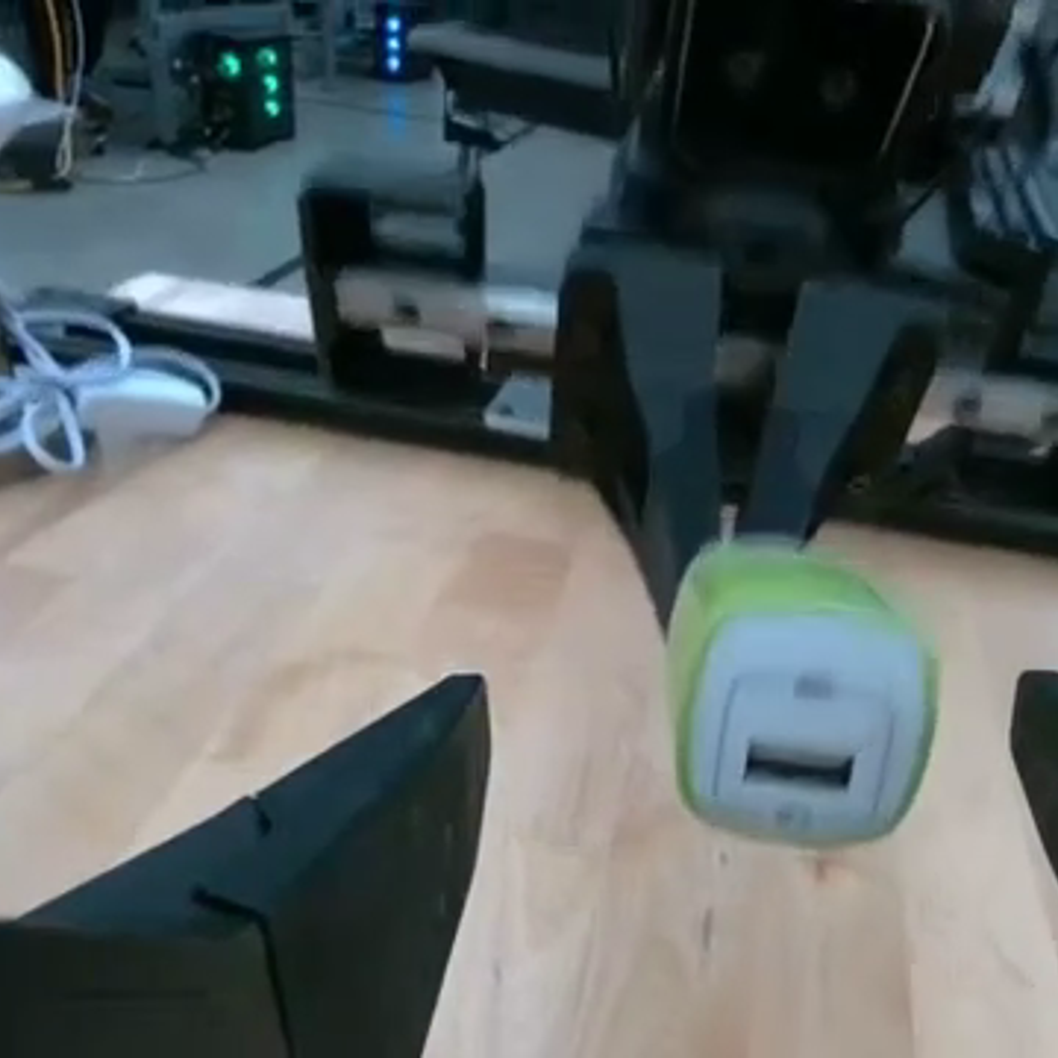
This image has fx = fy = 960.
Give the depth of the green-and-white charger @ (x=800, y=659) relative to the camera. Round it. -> Somewhere near 11 cm.
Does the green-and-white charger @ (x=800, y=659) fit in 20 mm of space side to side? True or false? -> False
